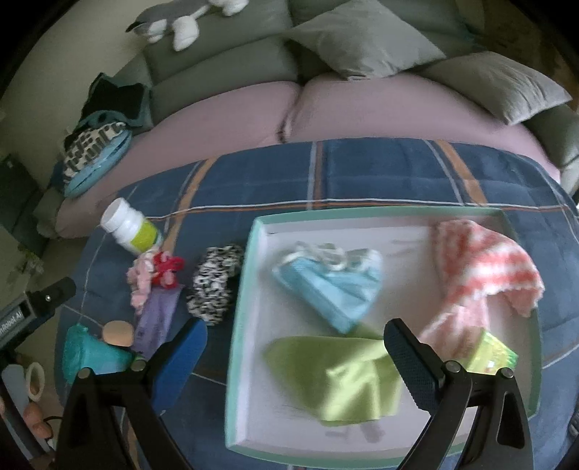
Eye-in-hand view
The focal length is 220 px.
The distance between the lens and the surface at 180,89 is 71.0 cm.
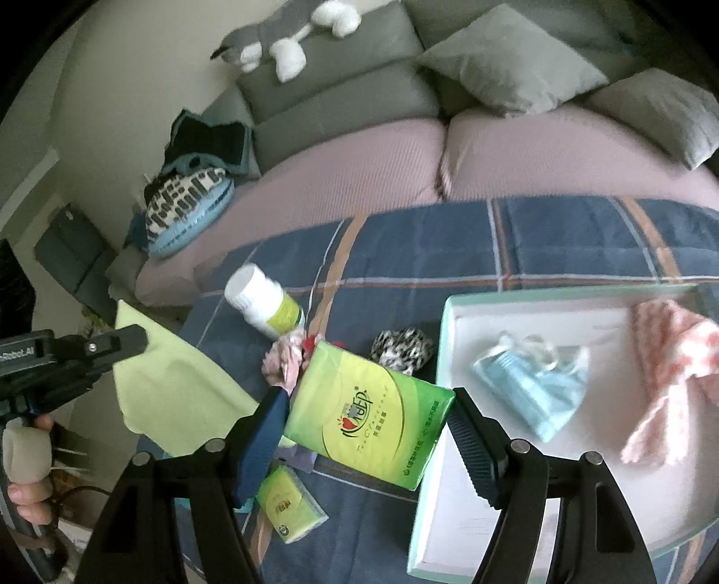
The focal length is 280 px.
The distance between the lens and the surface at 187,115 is 89.1 cm.
